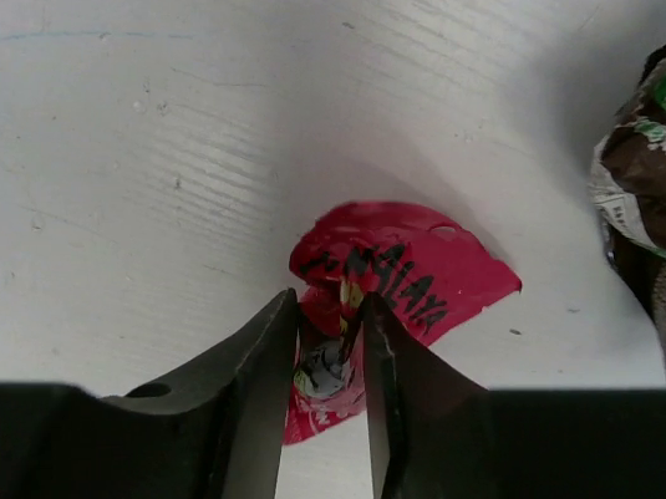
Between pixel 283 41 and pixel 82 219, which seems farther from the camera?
pixel 82 219

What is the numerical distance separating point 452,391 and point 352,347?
0.07 meters

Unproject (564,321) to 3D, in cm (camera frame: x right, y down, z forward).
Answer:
(8.5, 2.6, 17.4)

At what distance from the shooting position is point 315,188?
0.494ft

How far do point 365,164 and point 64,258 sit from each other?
0.332 ft

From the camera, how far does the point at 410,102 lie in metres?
0.14

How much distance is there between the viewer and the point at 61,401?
0.04 m

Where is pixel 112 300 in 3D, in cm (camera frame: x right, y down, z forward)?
(-7.4, 1.7, 16.7)

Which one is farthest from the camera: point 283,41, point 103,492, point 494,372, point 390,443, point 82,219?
point 494,372

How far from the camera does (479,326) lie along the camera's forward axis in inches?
6.87

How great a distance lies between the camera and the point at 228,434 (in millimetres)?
68

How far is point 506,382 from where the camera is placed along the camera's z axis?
18.6 centimetres

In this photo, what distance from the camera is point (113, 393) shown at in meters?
0.18

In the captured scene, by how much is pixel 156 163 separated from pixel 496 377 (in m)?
0.14

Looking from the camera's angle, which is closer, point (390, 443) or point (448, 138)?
point (390, 443)

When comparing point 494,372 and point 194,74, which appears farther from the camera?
point 494,372

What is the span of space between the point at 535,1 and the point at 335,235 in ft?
0.28

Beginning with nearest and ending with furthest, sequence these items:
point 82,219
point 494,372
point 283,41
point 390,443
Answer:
point 390,443
point 283,41
point 82,219
point 494,372

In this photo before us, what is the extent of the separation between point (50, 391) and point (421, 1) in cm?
12.8

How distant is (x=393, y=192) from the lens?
0.497ft

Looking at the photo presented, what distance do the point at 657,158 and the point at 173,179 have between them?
5.13 inches

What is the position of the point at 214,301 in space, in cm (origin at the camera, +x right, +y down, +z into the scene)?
(-4.0, 1.8, 16.7)

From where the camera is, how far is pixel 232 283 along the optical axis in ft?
0.54
